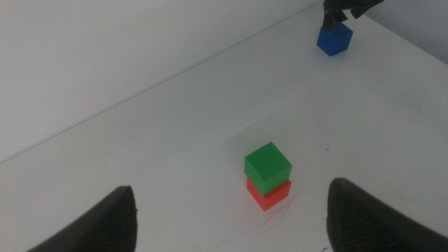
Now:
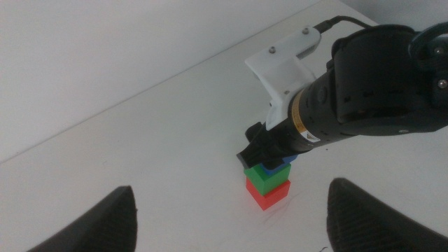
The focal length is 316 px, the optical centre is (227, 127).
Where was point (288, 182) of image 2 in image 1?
[289, 182]
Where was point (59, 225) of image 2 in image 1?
[59, 224]
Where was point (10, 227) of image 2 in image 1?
[9, 227]
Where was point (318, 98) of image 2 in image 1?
moved
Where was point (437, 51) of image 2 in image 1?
moved
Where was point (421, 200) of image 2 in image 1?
[422, 201]
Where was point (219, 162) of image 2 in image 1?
[220, 162]
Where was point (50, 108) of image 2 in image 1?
[50, 107]
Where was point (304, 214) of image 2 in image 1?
[305, 215]
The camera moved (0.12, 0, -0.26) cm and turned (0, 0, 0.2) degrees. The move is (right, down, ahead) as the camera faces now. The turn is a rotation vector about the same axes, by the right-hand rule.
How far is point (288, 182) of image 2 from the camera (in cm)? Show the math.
Same point in image 1: (289, 182)
Lens distortion: small
Without the rotation = (289, 182) rotated by (0, 0, -0.2) degrees = (289, 182)
Shift in x = 289 − 288 = 1 px, too small to triangulate
Estimated depth ≈ 48.4 cm
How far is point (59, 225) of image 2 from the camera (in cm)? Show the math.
Same point in image 1: (59, 224)
Lens distortion: small
Without the rotation = (59, 224) rotated by (0, 0, -0.2) degrees = (59, 225)
Shift in x = 59 − 59 = 0 px, too small to triangulate
Estimated depth ≈ 53.8 cm
